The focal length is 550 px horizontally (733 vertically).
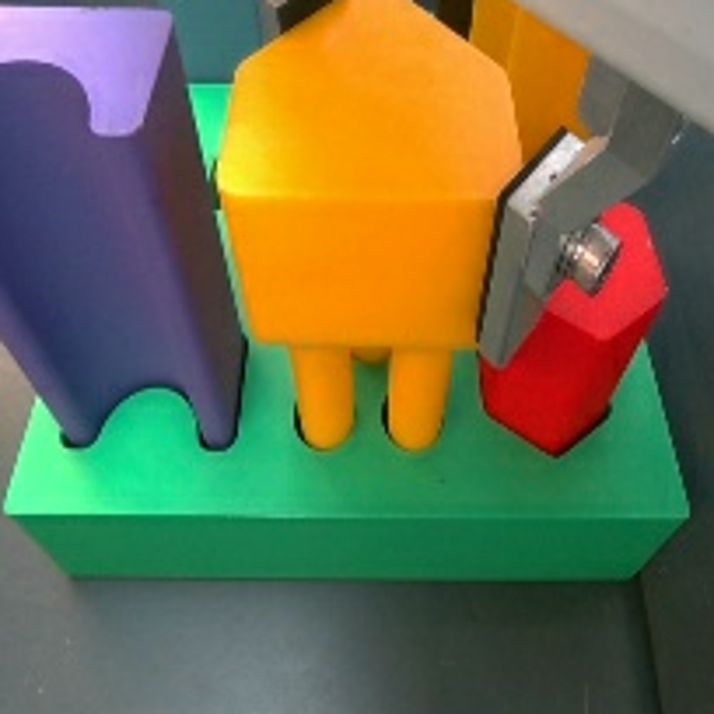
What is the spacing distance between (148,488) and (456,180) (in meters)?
0.130

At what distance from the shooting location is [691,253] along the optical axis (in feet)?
0.803

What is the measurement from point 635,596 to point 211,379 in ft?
0.584

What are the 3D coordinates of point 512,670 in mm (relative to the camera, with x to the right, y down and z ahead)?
(59, 89, 208)

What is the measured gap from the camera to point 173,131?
12.9cm

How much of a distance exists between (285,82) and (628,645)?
199 mm

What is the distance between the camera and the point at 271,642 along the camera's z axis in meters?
0.213

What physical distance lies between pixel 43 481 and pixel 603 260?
0.180m

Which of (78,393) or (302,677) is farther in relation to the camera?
(302,677)

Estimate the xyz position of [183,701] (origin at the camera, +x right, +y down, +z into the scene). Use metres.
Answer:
(-0.063, 0.095, 0.205)

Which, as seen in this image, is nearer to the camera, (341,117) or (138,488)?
(341,117)

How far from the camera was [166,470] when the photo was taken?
0.190m

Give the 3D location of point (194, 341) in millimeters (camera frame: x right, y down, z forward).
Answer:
(-46, -3, 155)

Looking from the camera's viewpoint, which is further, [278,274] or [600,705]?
[600,705]

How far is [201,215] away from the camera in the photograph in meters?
0.153

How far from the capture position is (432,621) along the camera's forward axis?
0.216m

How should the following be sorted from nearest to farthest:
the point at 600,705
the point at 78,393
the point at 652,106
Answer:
the point at 652,106
the point at 78,393
the point at 600,705

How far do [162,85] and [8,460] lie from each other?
184 mm

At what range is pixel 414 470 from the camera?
7.45 inches

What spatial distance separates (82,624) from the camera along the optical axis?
8.53 inches

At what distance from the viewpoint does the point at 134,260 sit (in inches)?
6.33

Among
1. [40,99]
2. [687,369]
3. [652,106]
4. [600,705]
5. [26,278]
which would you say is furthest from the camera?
[687,369]

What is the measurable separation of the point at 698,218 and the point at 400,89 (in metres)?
0.188
